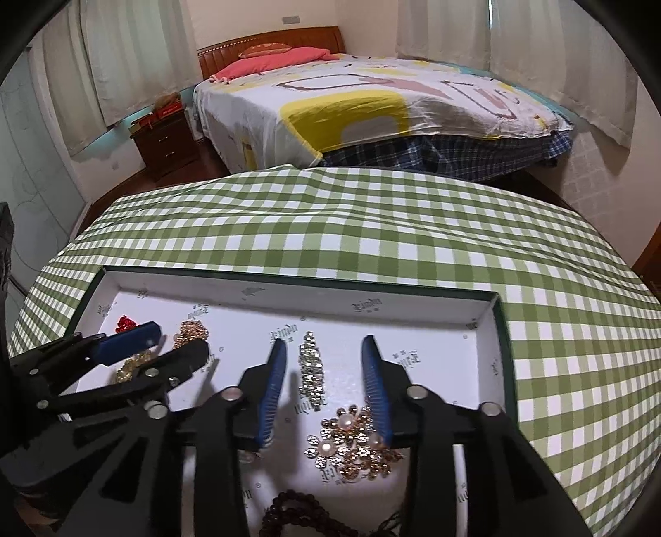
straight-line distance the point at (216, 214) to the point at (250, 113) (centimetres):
26.5
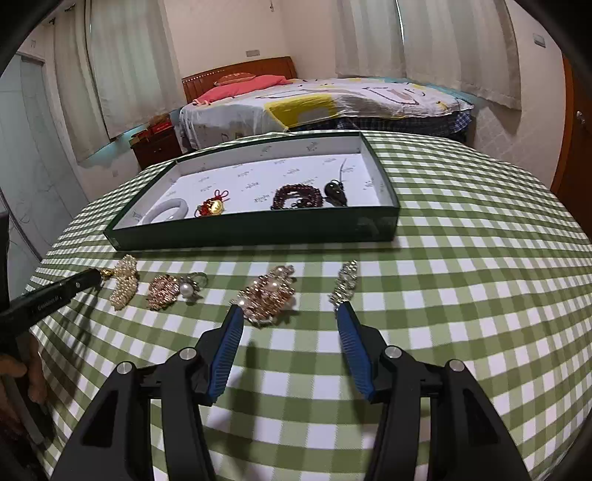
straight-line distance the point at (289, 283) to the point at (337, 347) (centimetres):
5.1
